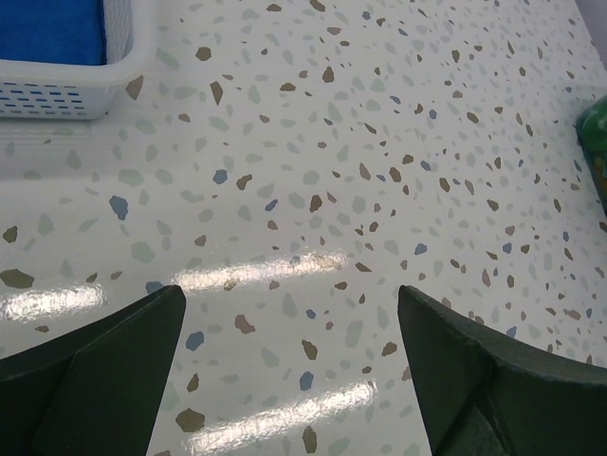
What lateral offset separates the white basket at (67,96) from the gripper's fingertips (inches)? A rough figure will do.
left 6 inches
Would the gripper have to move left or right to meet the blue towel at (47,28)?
left
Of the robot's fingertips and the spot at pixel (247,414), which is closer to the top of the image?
the robot's fingertips
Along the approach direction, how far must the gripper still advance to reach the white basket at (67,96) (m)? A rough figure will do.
0.16 meters
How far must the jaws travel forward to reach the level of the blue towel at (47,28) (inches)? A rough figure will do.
10 inches
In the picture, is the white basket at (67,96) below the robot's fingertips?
no
